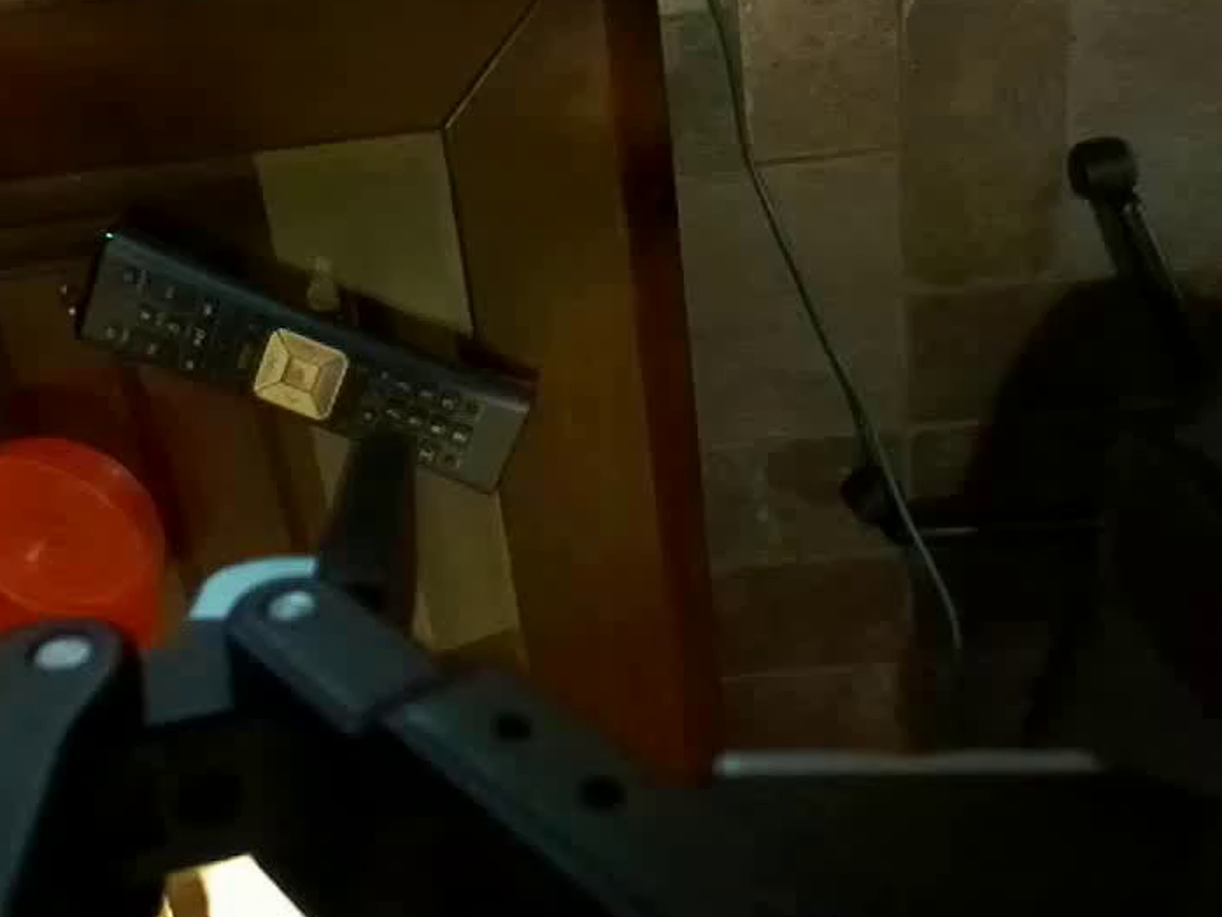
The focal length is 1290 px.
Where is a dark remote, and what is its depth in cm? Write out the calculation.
Pixel: (305, 370)
Edges: (92, 281), (513, 441)
Span in the image = sqrt((513 - 92)^2 + (441 - 281)^2) = 450 px
Actual span: about 18.3 cm
Depth = focal length * actual span / span in the image = 1290 * 18.3 / 450 = 52.5 cm
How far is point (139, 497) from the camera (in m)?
0.57
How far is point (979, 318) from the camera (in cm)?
140.2
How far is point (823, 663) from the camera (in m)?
1.59
